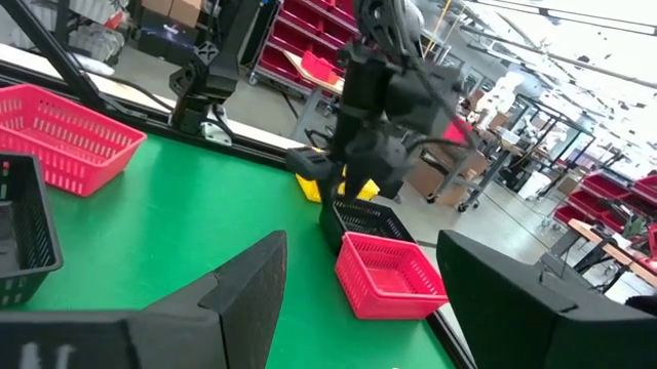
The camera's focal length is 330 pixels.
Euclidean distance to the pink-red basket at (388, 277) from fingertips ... 44 centimeters
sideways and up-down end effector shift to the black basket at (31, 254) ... 26 centimeters to the left / 9 centimeters down
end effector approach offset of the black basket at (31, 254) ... 14 centimeters
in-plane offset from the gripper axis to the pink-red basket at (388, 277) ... 8 centimeters to the right / 26 centimeters down
